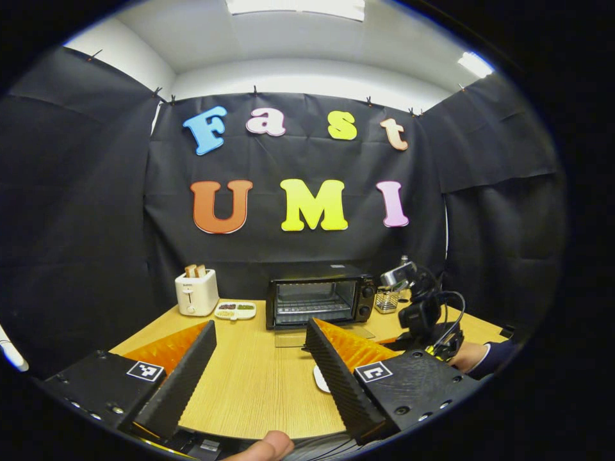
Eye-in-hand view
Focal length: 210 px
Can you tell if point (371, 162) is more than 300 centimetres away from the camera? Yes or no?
no
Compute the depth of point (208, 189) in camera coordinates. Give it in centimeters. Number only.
88.8
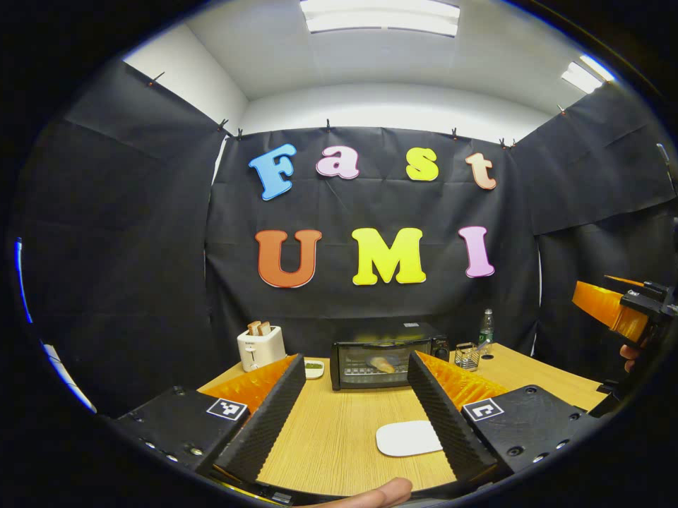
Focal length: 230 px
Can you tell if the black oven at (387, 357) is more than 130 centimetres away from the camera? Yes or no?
no
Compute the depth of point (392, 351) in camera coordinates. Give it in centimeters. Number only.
54.8
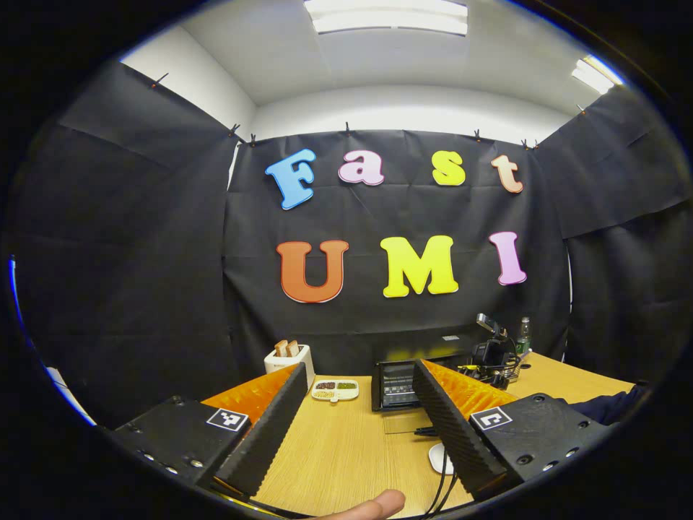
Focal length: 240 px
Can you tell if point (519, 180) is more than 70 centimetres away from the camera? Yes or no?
yes
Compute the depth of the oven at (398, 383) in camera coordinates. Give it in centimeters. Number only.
49.8
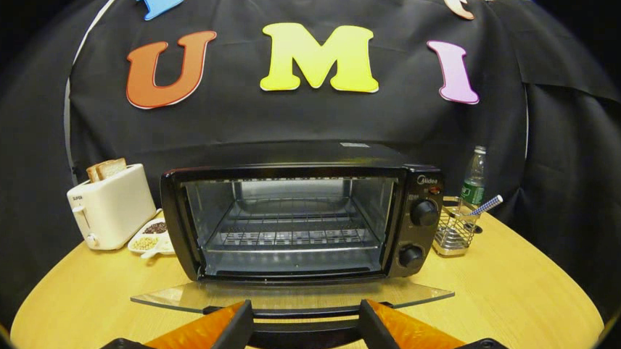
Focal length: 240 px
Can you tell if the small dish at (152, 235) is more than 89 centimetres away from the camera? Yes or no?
no
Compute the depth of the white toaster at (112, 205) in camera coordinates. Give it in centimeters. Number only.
32.8
